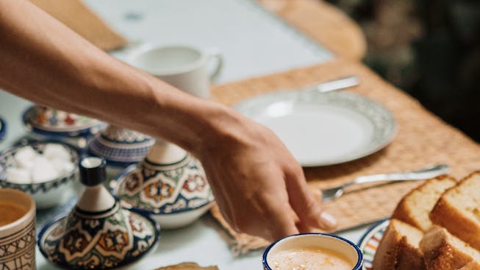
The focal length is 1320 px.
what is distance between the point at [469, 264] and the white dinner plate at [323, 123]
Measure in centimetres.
That's roughly 42.1cm.
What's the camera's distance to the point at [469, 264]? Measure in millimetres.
It's roughly 1069mm from the lens.
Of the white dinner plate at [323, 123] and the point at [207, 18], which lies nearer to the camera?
The white dinner plate at [323, 123] is in front.
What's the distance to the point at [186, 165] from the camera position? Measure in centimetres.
Roughly 126.7cm.
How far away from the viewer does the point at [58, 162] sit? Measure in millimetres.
I'd estimate 1313mm.
